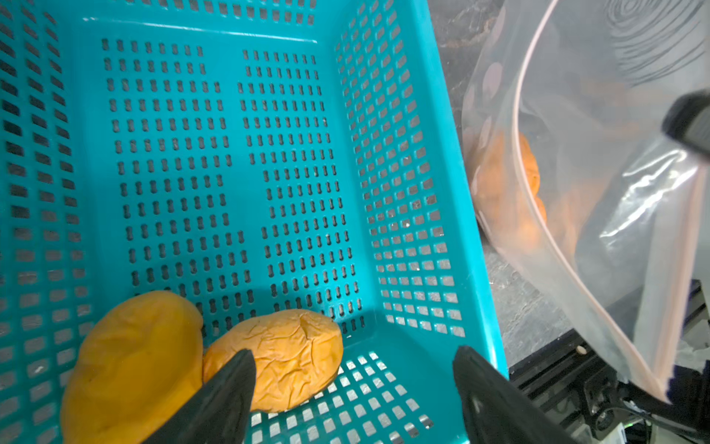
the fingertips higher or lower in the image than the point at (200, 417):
higher
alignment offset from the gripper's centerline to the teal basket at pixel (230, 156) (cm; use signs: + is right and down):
[-10.3, -4.1]
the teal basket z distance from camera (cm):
20.8
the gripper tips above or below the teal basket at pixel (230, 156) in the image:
below
